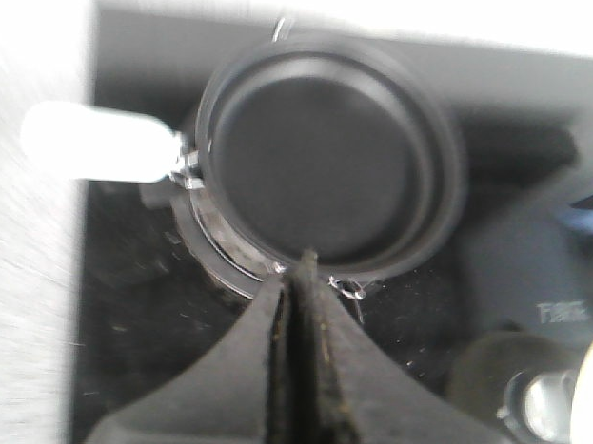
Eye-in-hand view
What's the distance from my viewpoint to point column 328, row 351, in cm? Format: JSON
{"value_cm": 7.7}
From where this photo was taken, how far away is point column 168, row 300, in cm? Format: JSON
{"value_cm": 32.1}
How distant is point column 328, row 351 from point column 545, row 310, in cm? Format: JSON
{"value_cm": 35.9}
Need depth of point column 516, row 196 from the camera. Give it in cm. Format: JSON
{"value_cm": 41.1}
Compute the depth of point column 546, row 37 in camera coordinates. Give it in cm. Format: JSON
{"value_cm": 53.3}
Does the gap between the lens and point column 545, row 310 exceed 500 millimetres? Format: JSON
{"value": false}
